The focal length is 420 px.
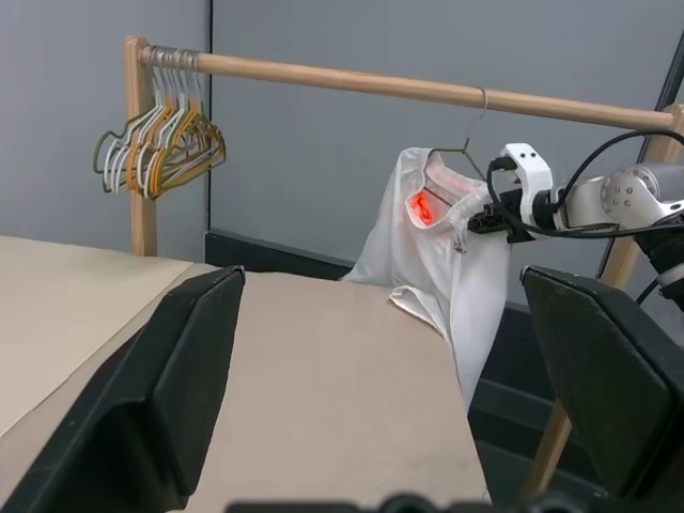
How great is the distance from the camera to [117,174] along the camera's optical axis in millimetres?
545

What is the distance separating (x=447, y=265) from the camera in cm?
59.4

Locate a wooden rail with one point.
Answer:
[362, 80]

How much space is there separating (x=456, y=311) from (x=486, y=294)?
0.151 ft

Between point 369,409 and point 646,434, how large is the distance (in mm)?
371

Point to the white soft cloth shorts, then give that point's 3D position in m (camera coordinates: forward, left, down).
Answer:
[442, 251], at (0.601, -0.147, -0.006)

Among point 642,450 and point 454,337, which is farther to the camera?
point 454,337

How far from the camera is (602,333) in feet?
0.24

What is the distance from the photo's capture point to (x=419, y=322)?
1.952ft

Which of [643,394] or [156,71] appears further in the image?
[156,71]

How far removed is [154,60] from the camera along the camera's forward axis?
2.027ft

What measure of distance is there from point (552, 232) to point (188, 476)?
0.46 meters

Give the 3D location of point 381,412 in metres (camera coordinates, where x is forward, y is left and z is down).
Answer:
(0.411, -0.040, 0.154)

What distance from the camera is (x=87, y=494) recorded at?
56 mm

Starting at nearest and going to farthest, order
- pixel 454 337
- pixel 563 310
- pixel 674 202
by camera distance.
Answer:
pixel 563 310, pixel 674 202, pixel 454 337

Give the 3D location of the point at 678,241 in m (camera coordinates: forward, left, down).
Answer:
(0.351, -0.287, -0.013)

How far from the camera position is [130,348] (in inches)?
2.64

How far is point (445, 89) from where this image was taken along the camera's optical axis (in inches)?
21.63

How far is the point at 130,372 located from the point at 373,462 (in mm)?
331

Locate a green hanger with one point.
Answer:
[467, 145]
